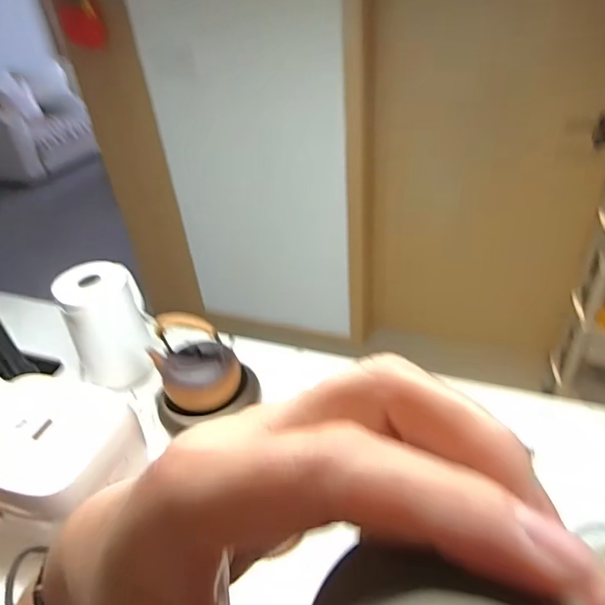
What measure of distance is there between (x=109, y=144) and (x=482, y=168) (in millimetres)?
1653

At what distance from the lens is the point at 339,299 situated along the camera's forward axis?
86.95 inches

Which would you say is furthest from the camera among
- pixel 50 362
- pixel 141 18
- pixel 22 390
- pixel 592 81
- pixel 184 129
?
pixel 184 129

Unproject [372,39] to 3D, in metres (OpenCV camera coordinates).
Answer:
(0.246, -0.916, 1.619)

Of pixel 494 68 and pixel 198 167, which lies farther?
pixel 198 167

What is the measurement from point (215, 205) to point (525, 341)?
1.499 metres

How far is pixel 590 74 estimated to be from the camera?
1.472 m

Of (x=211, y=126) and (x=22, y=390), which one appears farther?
(x=211, y=126)

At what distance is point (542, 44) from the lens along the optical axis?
4.960 ft

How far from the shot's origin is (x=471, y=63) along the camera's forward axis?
5.344ft

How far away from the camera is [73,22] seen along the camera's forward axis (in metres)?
1.744

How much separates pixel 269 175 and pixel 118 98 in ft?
2.386

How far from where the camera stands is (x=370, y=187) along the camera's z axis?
195.4cm

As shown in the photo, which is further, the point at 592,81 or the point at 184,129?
the point at 184,129

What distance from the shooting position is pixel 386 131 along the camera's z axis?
1.821 meters

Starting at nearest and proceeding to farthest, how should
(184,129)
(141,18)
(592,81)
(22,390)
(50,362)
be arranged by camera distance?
(22,390)
(50,362)
(592,81)
(141,18)
(184,129)

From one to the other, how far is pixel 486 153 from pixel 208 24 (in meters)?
1.157

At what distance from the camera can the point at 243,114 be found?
1.960 m

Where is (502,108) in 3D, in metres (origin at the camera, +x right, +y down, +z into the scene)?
(0.720, -0.697, 1.671)

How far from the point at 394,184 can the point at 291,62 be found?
0.627m

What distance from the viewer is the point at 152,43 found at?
1766 millimetres

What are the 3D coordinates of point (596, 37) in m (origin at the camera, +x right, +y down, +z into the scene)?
(0.898, -0.808, 1.419)

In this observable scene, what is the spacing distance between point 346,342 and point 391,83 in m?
1.147
